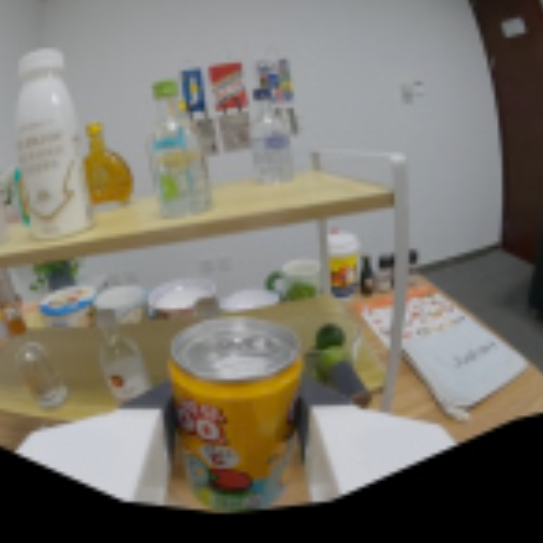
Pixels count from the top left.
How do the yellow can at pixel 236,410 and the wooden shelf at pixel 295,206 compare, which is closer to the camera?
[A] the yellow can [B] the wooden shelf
A
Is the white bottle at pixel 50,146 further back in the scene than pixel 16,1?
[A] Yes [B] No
B
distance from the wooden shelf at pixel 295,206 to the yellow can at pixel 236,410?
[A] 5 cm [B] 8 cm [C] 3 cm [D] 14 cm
D
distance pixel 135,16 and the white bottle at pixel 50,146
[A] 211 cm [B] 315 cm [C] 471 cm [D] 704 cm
A
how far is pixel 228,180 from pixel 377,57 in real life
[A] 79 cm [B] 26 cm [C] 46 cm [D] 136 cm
D
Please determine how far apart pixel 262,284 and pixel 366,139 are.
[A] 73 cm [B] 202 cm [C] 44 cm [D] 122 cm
D
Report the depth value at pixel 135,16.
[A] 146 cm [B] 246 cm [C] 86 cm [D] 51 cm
A
